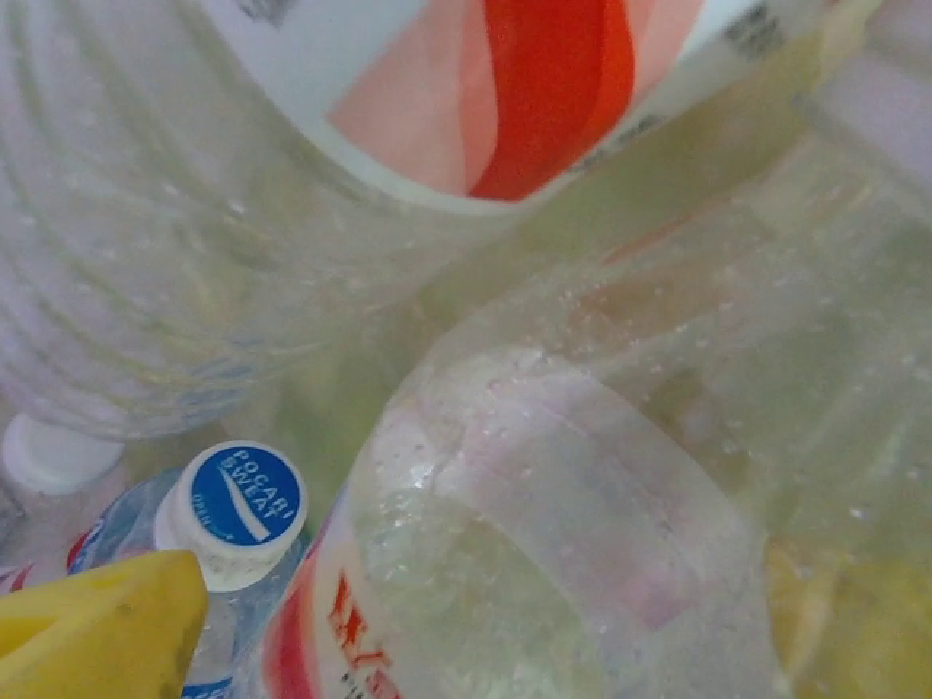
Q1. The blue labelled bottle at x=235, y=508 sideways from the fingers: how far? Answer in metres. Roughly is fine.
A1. Left 0.06 metres

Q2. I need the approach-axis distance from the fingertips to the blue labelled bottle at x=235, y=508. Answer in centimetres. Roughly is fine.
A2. Approx. 3 centimetres

